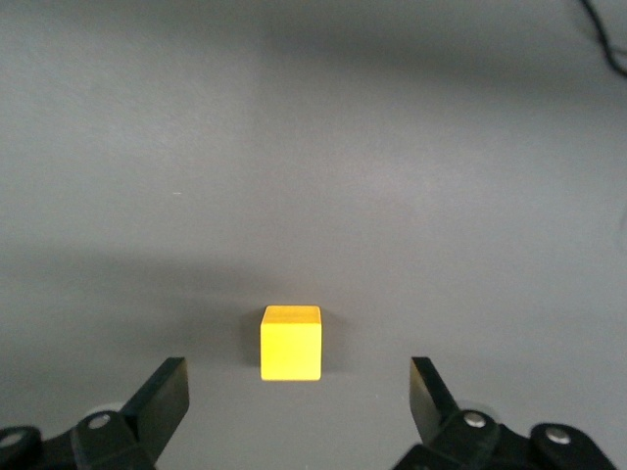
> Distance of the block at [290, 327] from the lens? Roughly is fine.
It's 31 centimetres away.
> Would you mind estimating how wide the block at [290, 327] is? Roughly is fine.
Probably around 5 centimetres.
